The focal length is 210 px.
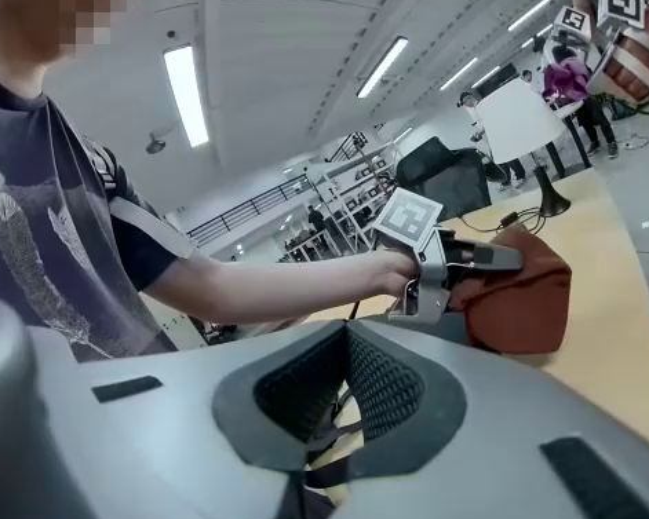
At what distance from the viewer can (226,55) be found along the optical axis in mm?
1320

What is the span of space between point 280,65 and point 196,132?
1226 millimetres

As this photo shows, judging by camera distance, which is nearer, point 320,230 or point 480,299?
point 480,299

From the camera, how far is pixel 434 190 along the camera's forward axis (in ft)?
3.18

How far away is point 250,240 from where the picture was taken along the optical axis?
400.7 cm

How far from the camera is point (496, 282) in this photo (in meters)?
0.20

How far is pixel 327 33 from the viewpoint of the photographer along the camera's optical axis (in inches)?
59.65

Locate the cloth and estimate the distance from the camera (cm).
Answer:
(525, 295), 18.0 cm

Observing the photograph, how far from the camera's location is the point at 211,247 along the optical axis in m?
3.85

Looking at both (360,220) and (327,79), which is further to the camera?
(360,220)

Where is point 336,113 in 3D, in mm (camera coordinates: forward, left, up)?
(3310, -178, 2725)

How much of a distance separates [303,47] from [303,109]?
50.46 inches

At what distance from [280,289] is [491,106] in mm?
635

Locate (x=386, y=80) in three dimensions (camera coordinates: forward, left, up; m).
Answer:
(2.903, -1.100, 3.332)

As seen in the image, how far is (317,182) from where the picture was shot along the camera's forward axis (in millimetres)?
3790

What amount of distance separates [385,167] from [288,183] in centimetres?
203.2

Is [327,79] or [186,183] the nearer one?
[327,79]

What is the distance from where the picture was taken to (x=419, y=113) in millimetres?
4156
